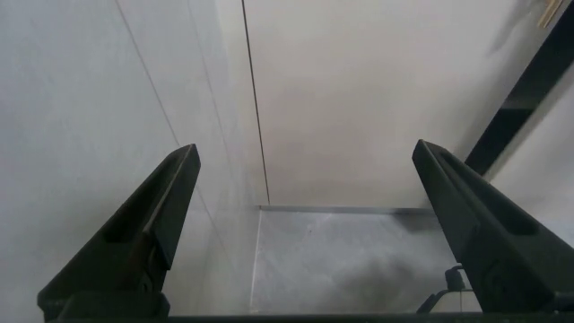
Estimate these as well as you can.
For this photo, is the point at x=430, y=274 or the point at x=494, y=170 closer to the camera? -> point at x=494, y=170
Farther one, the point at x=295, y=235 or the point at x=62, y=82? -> point at x=295, y=235
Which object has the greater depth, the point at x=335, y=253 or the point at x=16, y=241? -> point at x=335, y=253
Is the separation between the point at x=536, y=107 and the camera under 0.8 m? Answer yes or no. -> Yes.
